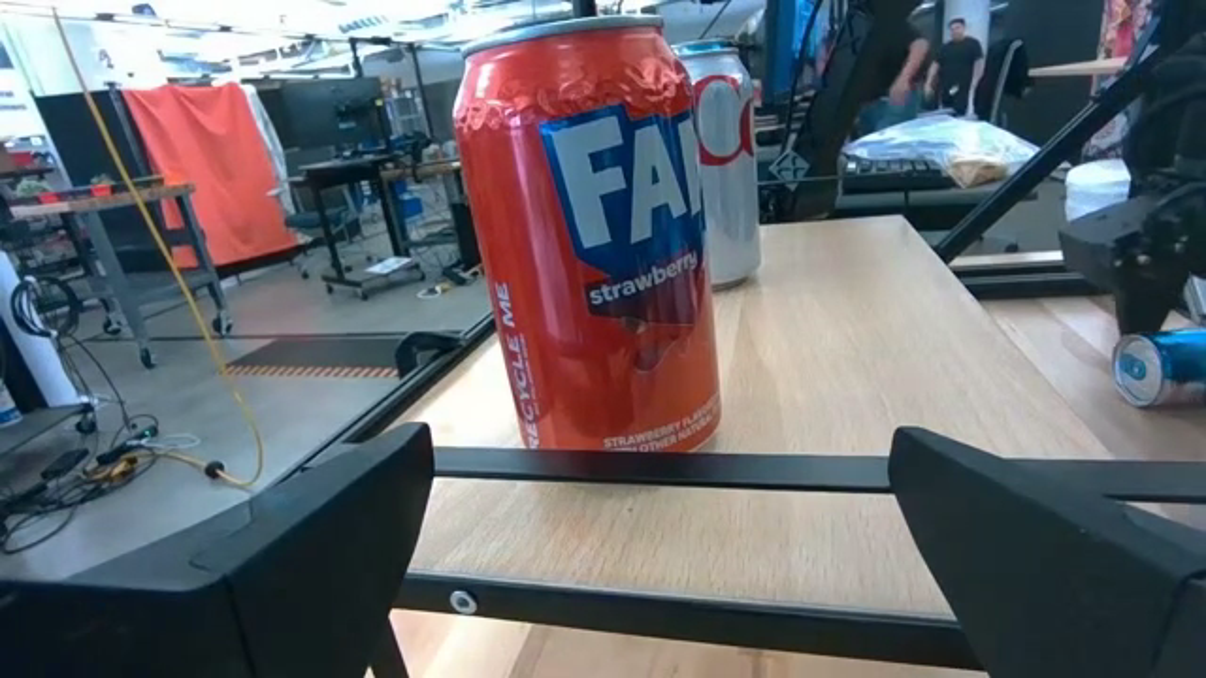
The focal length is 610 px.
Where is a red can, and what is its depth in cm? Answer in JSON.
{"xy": [575, 125], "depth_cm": 16.7}
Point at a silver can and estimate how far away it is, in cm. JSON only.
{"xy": [722, 85], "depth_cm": 33.4}
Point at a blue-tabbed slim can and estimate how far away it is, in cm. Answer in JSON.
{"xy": [1157, 358], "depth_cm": 42.6}
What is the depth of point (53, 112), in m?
3.57
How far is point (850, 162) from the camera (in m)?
1.12
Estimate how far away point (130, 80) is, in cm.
478.1
